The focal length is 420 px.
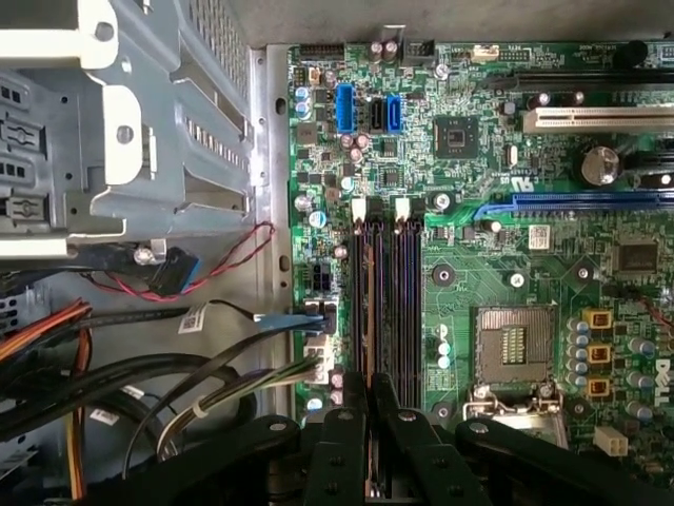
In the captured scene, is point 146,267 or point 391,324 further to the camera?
point 391,324

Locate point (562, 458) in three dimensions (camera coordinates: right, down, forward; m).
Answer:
(0.049, 0.044, 0.090)

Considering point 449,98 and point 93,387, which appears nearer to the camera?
point 93,387

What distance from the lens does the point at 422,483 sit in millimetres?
80

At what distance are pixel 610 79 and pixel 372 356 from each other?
18.6cm

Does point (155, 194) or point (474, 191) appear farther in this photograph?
point (474, 191)

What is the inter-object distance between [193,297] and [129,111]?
17.1cm

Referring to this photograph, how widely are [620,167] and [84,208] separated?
289 millimetres

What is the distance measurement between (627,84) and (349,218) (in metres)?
0.155

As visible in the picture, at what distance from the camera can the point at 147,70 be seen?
9.4cm

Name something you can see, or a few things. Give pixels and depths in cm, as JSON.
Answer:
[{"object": "motherboard", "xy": [463, 190], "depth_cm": 21.7}, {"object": "open square CPU socket", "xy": [515, 349], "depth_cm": 22.3}]

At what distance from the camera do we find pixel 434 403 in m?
0.225

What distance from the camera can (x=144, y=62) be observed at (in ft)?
0.301

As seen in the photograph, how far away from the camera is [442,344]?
220 millimetres

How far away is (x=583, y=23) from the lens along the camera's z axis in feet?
0.649

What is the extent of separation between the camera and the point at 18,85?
0.203 meters

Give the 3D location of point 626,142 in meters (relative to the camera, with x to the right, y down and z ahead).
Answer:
(0.152, -0.060, 0.216)

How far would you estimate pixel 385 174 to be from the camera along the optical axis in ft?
0.705
